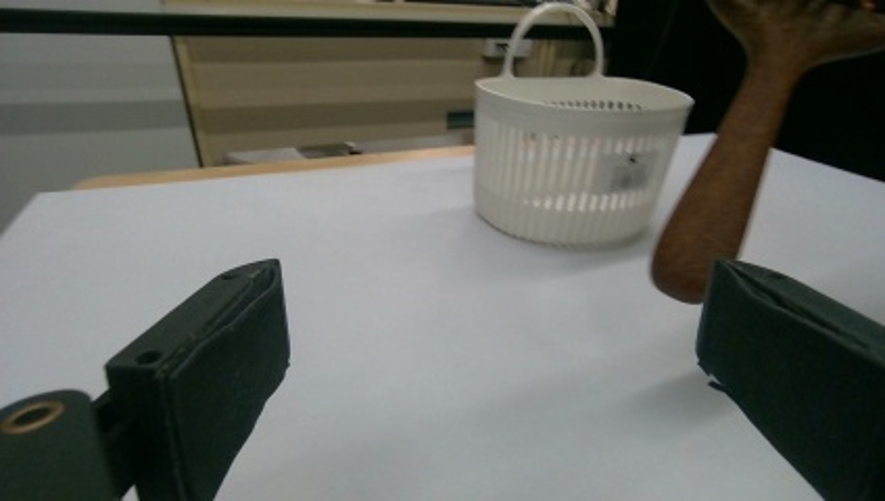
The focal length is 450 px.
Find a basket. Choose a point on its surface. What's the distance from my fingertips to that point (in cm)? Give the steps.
Where the fingertips would meet: pixel (481, 280), depth: about 11.4 cm
Basket: pixel (579, 134), depth: about 28.6 cm
Forward = object depth - fingertip depth = 28.6 - 11.4 = 17.2 cm
Right of the fingertips: about 7.6 cm
Down from the fingertips: about -8.1 cm
Straight-line distance = sqrt(forward^2 + right^2 + down^2) = sqrt(17.2^2 + 7.6^2 + (-8.1)^2) = 20.5 cm
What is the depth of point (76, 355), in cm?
21.8
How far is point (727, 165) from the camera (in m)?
0.188
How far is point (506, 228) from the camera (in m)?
0.343
